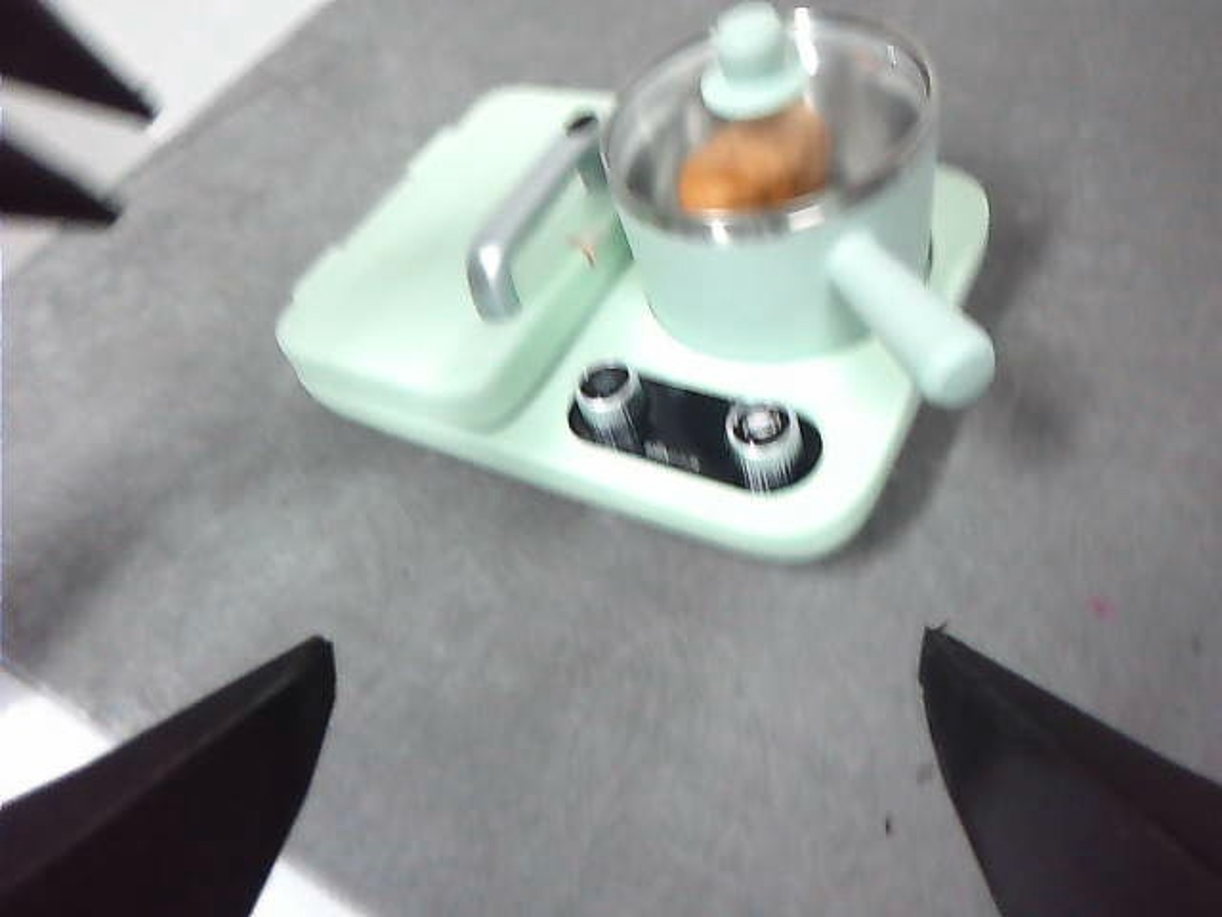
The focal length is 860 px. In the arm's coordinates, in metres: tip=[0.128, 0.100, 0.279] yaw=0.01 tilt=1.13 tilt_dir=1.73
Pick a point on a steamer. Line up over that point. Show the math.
Steamer: pixel (774, 268)
Spot straight below the gripper: below the picture
Offset right in the picture ≈ 0.028 m
Offset up in the picture ≈ 0.257 m
Picture right, in the arm's axes = (cos(yaw), sin(yaw)) = (cos(0.01), sin(0.01)) = (1.000, 0.010)
Picture up, in the arm's axes = (-sin(yaw), cos(yaw)) = (-0.010, 1.000)
Move = offset right × picture right + offset up × picture up = 0.028 × (1.000, 0.010) + 0.257 × (-0.010, 1.000) = (0.025, 0.257) m
Target = tip + move = (0.128, 0.100) + (0.025, 0.257) = (0.153, 0.357) m
Length of the move = √(0.025² + 0.257²) = 0.258 m
Lined up before the move (within 0.02 m)? 0.258 ≥ 0.02, so no
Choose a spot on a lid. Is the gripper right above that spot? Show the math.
Lid: pixel (841, 98)
Spot straight below the gripper: below the picture
Offset right in the picture ≈ 0.075 m
Offset up in the picture ≈ 0.352 m
Picture right, in the arm's axes = (cos(yaw), sin(yaw)) = (cos(0.01), sin(0.01)) = (1.000, 0.010)
Picture up, in the arm's axes = (-sin(yaw), cos(yaw)) = (-0.010, 1.000)
Move = offset right × picture right + offset up × picture up = 0.075 × (1.000, 0.010) + 0.352 × (-0.010, 1.000) = (0.071, 0.353) m
Target = tip + move = (0.128, 0.100) + (0.071, 0.353) = (0.199, 0.453) m
Length of the move = √(0.071² + 0.353²) = 0.360 m
Lined up (within 0.02 m)? 0.360 ≥ 0.02, so no
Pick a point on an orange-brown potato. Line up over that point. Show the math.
Orange-brown potato: pixel (749, 170)
Spot straight below the gripper: below the picture
Offset right in the picture ≈ 0.025 m
Offset up in the picture ≈ 0.307 m
Picture right, in the arm's axes = (cos(yaw), sin(yaw)) = (cos(0.01), sin(0.01)) = (1.000, 0.010)
Picture up, in the arm's axes = (-sin(yaw), cos(yaw)) = (-0.010, 1.000)
Move = offset right × picture right + offset up × picture up = 0.025 × (1.000, 0.010) + 0.307 × (-0.010, 1.000) = (0.022, 0.307) m
Target = tip + move = (0.128, 0.100) + (0.022, 0.307) = (0.150, 0.407) m
Length of the move = √(0.022² + 0.307²) = 0.308 m
Lined up before the move (within 0.02 m)? 0.308 ≥ 0.02, so no
